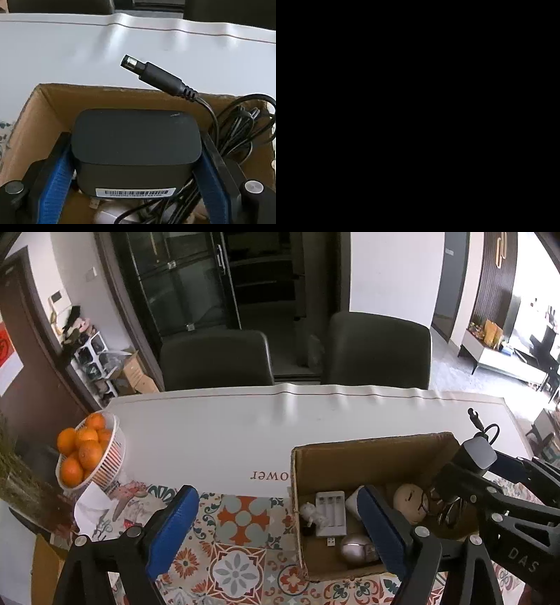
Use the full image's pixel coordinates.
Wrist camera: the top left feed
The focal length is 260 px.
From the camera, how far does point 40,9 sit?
64.0cm

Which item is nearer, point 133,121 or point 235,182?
point 235,182

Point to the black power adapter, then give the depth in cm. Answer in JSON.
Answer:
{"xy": [135, 147], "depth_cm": 10.0}

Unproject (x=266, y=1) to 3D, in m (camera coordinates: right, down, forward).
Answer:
(0.321, -0.260, 0.546)

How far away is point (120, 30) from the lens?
0.51 m

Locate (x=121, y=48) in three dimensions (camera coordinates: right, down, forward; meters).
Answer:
(-0.032, -0.120, 0.485)

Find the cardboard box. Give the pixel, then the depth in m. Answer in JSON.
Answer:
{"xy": [45, 113], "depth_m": 0.284}

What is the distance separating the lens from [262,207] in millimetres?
68

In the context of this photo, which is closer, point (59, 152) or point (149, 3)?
point (59, 152)

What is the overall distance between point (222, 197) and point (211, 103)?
0.16 m

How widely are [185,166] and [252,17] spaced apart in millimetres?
613

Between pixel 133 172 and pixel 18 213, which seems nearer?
pixel 18 213

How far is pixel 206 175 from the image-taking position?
96 mm

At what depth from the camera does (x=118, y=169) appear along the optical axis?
0.10 m

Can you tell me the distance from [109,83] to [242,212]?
392 mm

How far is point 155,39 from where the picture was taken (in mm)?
483

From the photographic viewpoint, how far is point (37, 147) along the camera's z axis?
273mm

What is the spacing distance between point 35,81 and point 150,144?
0.43 metres

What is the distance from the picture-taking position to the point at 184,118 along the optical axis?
0.11m
